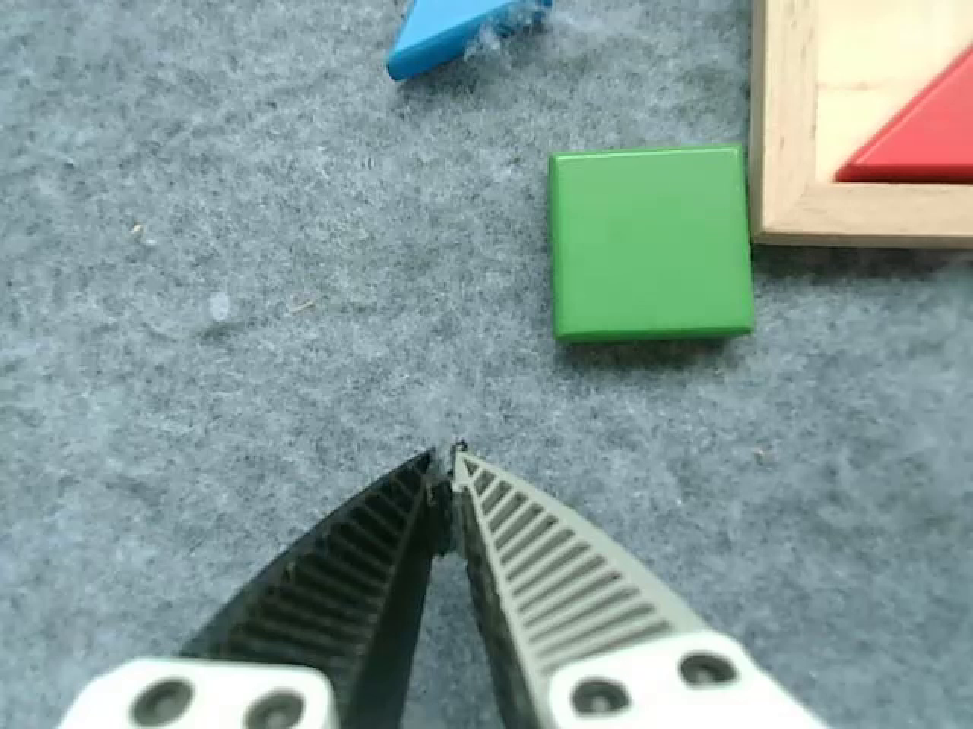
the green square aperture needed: 4 cm
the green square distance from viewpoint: 12 cm
